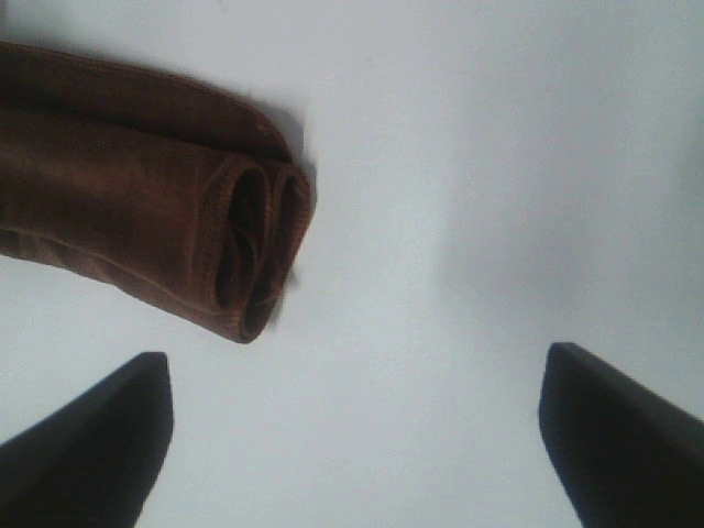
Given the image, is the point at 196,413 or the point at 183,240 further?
the point at 196,413

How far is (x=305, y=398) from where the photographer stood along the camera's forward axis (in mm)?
248

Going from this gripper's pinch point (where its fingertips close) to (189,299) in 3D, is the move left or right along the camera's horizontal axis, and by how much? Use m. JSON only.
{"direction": "left", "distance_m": 0.064}

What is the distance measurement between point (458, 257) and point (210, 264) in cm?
9.5

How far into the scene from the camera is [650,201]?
0.609 ft

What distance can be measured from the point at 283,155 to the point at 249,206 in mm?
29

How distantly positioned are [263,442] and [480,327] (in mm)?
119

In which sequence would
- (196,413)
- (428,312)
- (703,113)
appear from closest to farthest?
(703,113) → (428,312) → (196,413)

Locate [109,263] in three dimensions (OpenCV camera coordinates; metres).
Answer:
(-0.107, 0.008, 0.244)

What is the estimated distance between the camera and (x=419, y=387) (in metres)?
0.225

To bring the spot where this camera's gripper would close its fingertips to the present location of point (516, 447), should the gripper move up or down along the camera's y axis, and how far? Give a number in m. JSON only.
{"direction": "down", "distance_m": 0.046}

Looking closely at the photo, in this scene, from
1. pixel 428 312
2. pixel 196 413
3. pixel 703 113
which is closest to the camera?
pixel 703 113

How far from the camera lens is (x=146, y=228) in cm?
22.0

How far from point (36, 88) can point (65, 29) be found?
0.033 metres

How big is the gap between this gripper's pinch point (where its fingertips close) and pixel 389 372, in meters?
0.113

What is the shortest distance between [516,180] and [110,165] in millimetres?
159

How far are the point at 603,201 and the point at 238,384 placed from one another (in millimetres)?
178

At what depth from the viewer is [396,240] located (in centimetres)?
22.3

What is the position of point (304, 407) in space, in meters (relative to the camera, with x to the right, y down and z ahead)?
(-0.022, 0.073, 0.249)

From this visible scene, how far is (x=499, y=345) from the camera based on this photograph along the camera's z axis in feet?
0.691

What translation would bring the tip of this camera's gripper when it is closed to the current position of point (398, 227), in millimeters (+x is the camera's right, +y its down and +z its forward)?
(19, -39, 101)

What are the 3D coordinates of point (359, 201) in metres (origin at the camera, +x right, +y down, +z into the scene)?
(0.003, -0.018, 0.227)

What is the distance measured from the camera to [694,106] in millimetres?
177

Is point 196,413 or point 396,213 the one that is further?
point 196,413

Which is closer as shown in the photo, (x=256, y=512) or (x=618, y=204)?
(x=618, y=204)

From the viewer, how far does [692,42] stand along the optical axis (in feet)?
0.576

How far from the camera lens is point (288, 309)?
9.74 inches
